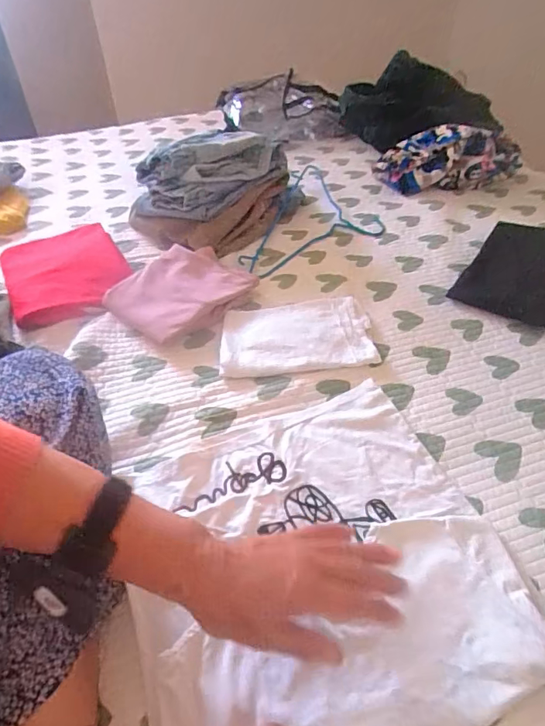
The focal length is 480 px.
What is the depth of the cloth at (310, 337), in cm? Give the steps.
Edge pixels: (220, 344), (370, 329)
Real span ≈ 21.0 cm
Span in the image = sqrt((370 - 220)^2 + (344 - 329)^2) = 151 px
Distance from the camera = focal length * real span / span in the image = 480 * 21.0 / 151 = 66.8 cm
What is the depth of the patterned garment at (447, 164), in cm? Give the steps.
Edge pixels: (373, 165), (520, 151)
Real span ≈ 30.6 cm
Span in the image = sqrt((520 - 373)^2 + (165 - 151)^2) = 148 px
Distance from the camera = focal length * real span / span in the image = 480 * 30.6 / 148 = 99.2 cm
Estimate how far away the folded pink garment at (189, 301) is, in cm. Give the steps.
Edge pixels: (103, 302), (258, 281)
Real span ≈ 23.9 cm
Span in the image = sqrt((258 - 103)^2 + (302 - 281)^2) = 156 px
Distance from the camera = focal length * real span / span in the image = 480 * 23.9 / 156 = 73.5 cm
